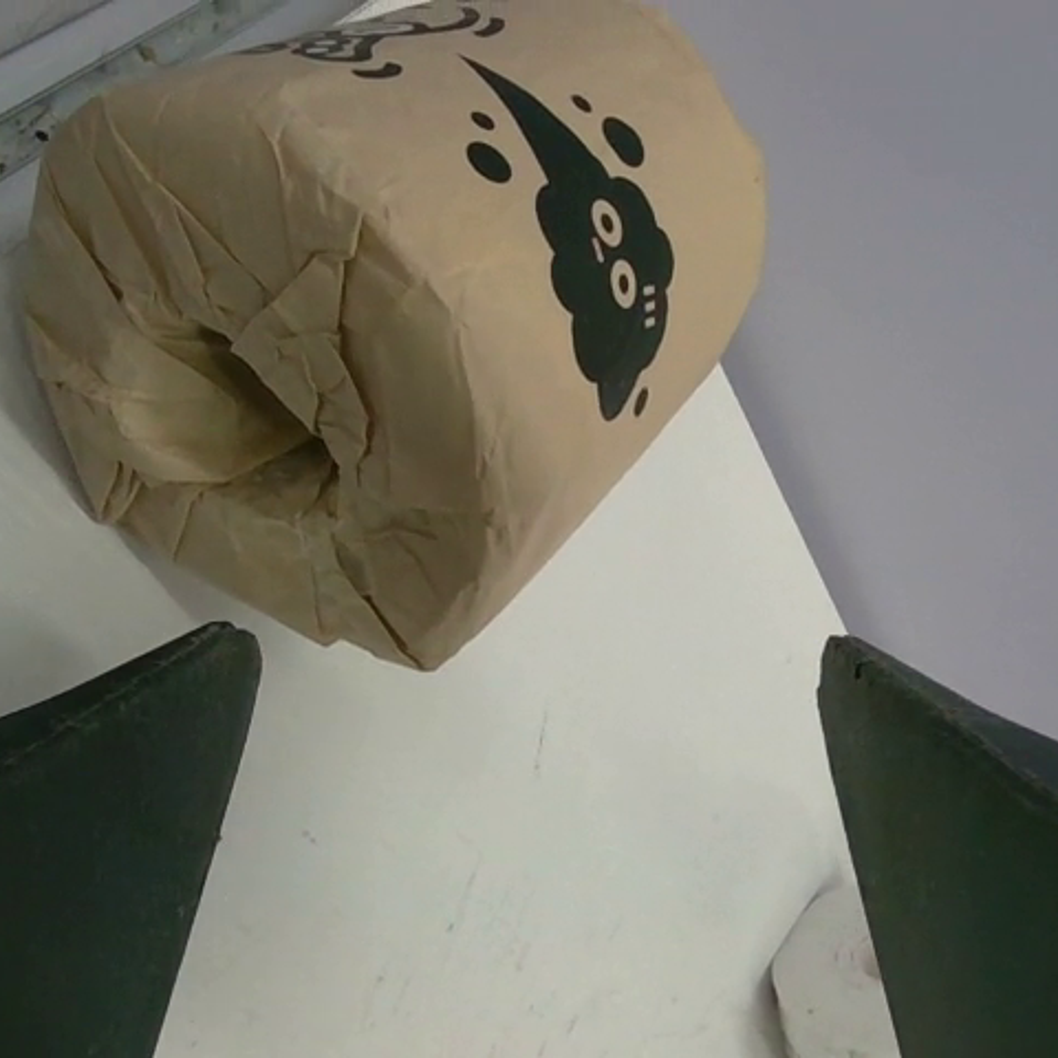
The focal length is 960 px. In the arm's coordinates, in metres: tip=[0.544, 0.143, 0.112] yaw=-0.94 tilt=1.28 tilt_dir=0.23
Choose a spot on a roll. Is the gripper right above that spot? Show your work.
Roll: pixel (397, 230)
Where the gripper would land: (414, 655)
Offset right in the picture ~ -0.040 m
Offset up in the picture ~ 0.050 m
Picture right, in the arm's axes = (cos(yaw), sin(yaw)) = (cos(-0.94), sin(-0.94)) = (0.590, -0.808)
Picture up, in the arm's axes = (-sin(yaw), cos(yaw)) = (0.808, 0.590)
Move = offset right * picture right + offset up * picture up = -0.040 * (0.590, -0.808) + 0.050 * (0.808, 0.590) = (0.017, 0.062) m
New position = tip + move = (0.544, 0.143) + (0.017, 0.062) = (0.561, 0.205) m
Length of the move = sqrt(0.017**2 + 0.062**2) = 0.064 m
Lined up (within 0.02 m)? 0.064 >= 0.02, so no
